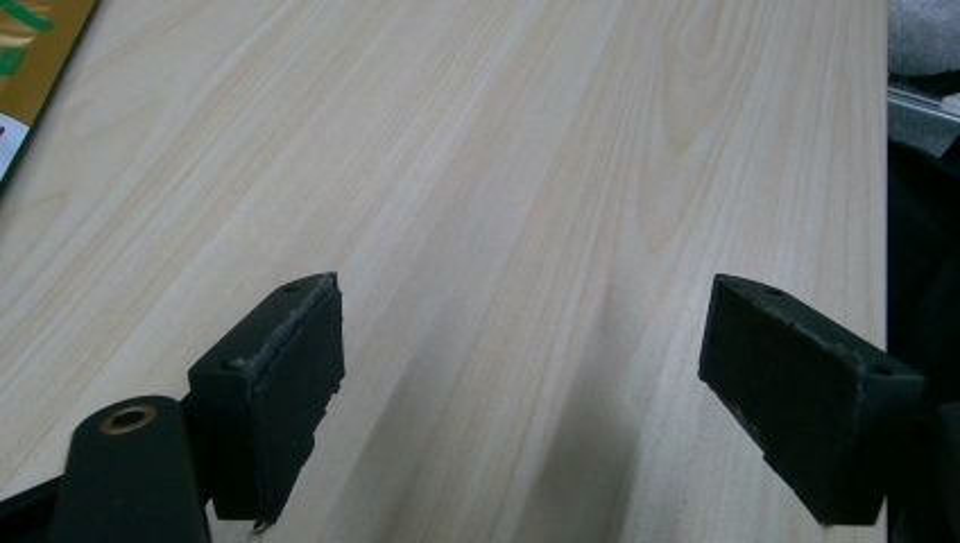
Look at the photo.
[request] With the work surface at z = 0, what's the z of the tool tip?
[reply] around 0.9 in
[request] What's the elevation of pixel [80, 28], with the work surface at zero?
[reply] around 0.0 in
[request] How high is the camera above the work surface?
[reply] around 4.9 in
